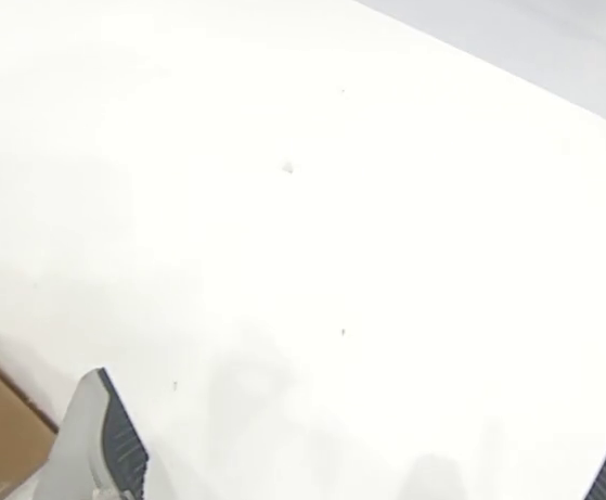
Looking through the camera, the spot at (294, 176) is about 29.9 cm away.
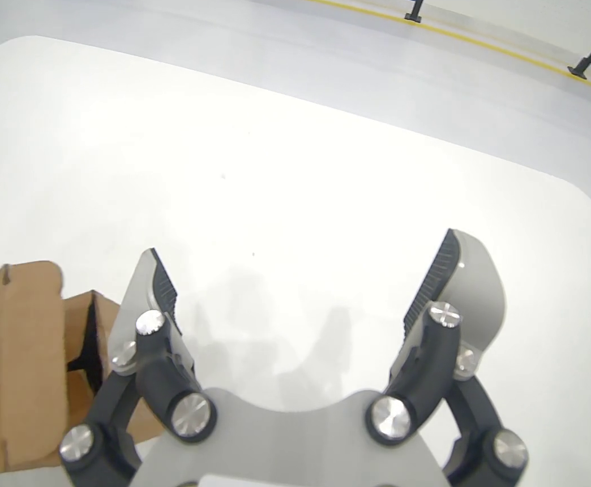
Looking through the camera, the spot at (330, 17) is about 211.3 cm away.
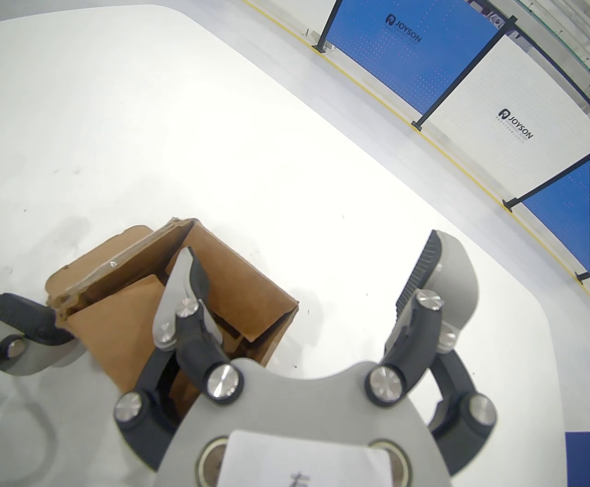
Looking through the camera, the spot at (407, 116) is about 264.8 cm away.
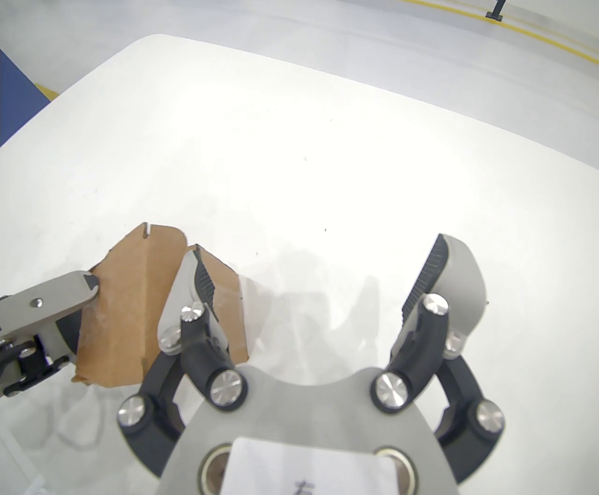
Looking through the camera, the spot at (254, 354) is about 19.6 cm away.
